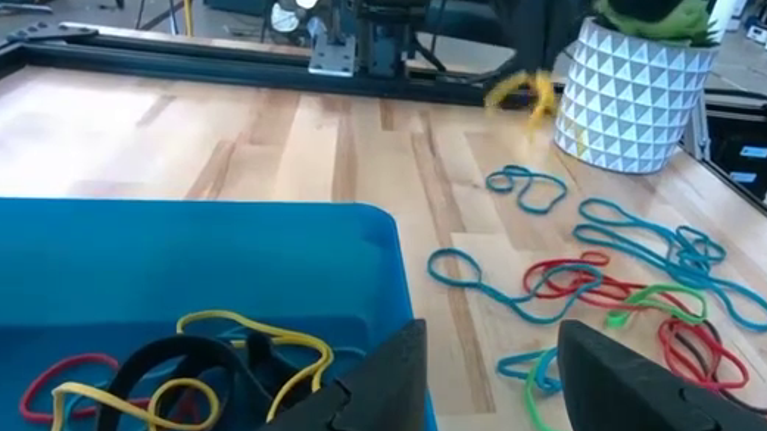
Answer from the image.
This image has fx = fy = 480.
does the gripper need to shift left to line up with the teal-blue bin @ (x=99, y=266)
Yes.

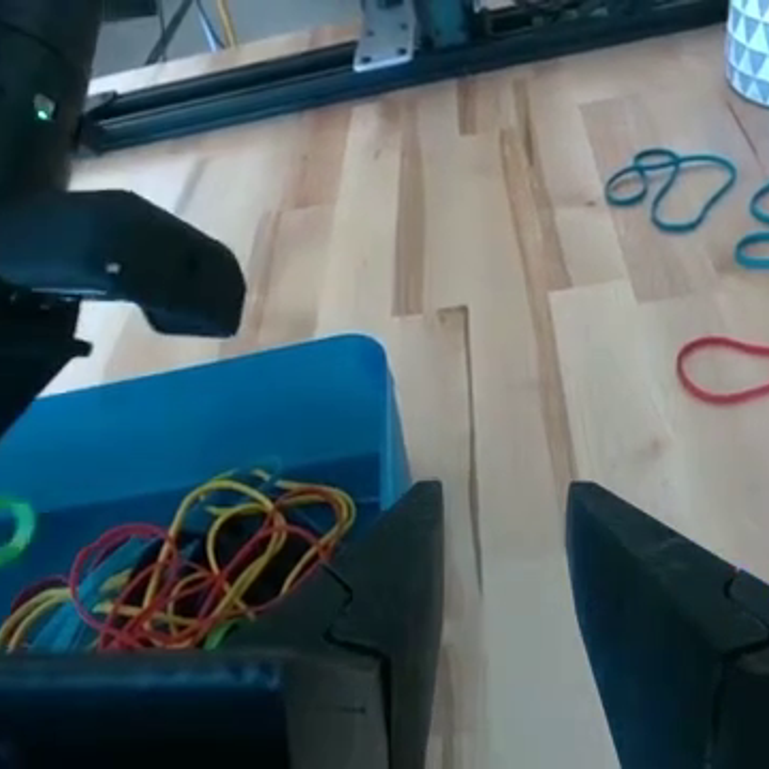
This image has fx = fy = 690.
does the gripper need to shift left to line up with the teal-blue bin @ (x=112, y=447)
Yes.

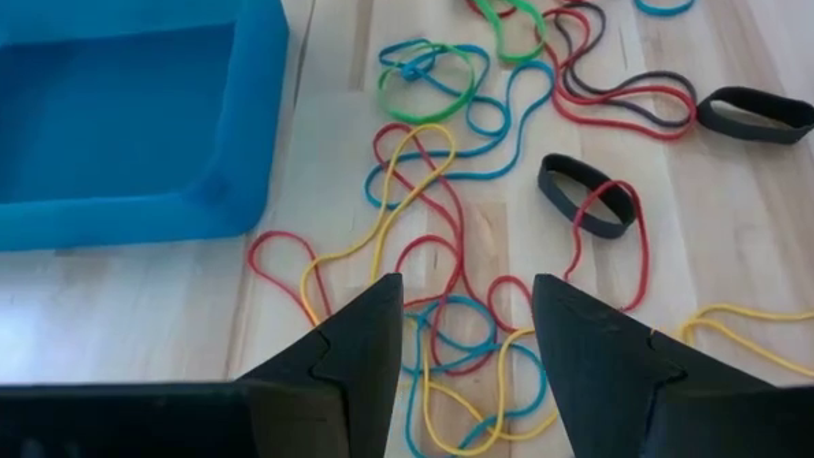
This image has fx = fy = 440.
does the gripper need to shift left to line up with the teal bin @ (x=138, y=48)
Yes.

